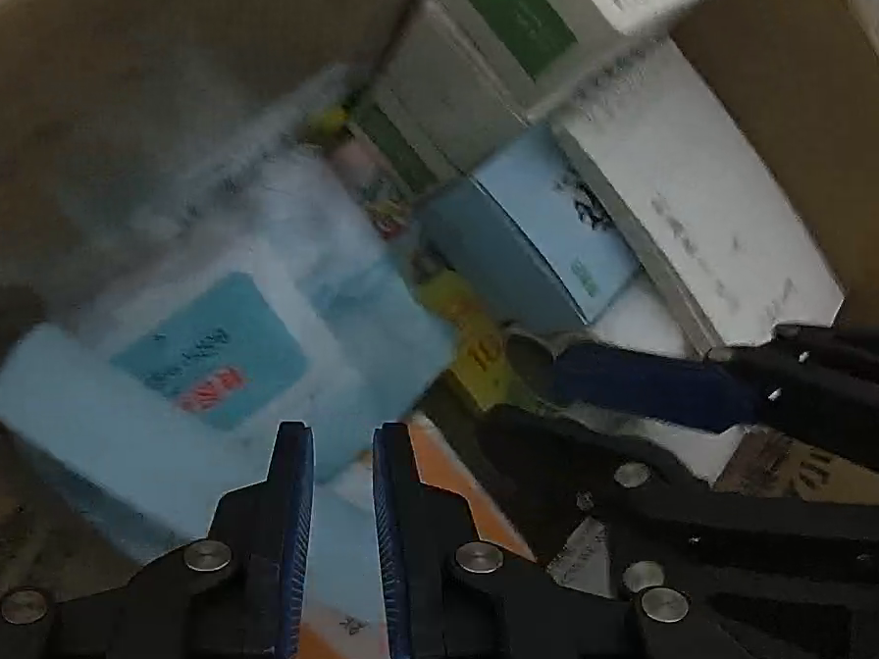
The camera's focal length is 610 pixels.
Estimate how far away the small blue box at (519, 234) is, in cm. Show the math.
Actual size: about 5.7 cm
Opposite edges: (476, 171), (583, 329)
Size in pixels = sqrt((583 - 476)^2 + (329 - 171)^2) = 191 px
Depth = focal length * actual size / size in pixels = 610 * 5.7 / 191 = 18.2 cm
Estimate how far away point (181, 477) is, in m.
0.151
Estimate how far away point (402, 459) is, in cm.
10.6
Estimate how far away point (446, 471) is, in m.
0.205
